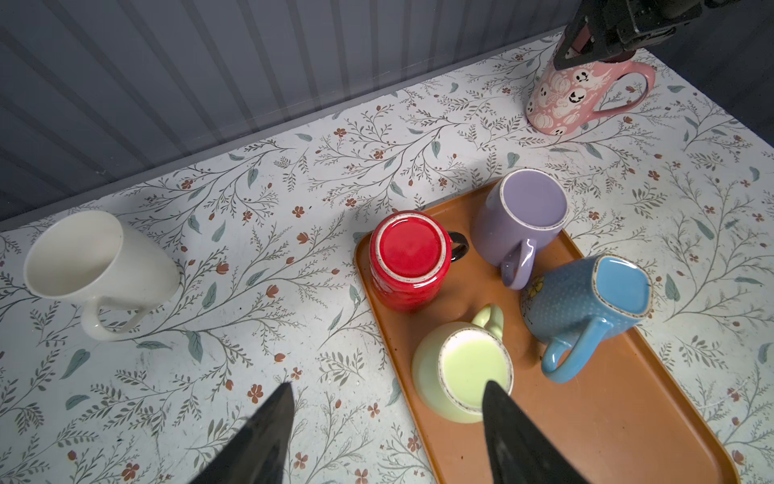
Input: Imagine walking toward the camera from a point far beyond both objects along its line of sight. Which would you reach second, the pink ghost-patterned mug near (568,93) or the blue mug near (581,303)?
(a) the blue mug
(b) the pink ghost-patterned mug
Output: a
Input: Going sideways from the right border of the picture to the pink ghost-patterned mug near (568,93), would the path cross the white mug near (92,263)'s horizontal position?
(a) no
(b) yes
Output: a
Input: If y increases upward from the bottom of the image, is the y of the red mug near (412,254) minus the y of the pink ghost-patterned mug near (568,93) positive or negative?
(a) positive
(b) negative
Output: b
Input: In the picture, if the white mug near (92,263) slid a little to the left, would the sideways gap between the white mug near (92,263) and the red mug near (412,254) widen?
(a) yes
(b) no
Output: a
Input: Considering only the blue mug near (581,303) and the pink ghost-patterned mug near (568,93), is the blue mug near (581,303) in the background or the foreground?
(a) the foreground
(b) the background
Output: a
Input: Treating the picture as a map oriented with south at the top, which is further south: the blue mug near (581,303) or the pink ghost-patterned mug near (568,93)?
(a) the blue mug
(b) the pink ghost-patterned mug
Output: b
